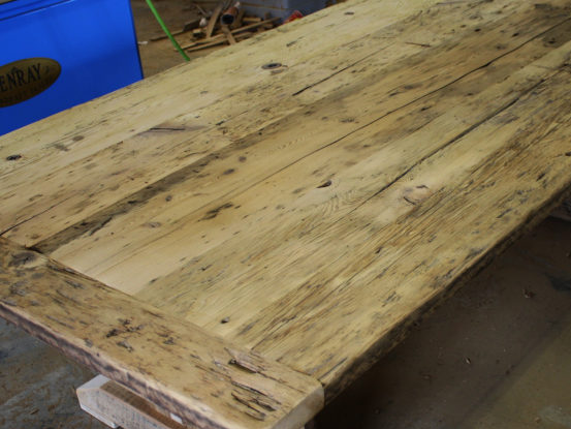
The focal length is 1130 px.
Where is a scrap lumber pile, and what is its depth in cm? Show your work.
Location: (224, 28)
Opposite edges: (184, 32), (280, 19)
Span in pixels = sqrt((280 - 184)^2 + (32 - 19)^2) = 97 px
True span ≈ 39.5 cm
Depth = focal length * true span / span in pixels = 1130 * 39.5 / 97 = 460.2 cm
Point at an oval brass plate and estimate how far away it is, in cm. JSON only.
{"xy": [14, 83], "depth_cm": 305.0}
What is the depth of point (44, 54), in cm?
307.9
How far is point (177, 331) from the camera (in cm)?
183.1
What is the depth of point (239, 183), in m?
2.119
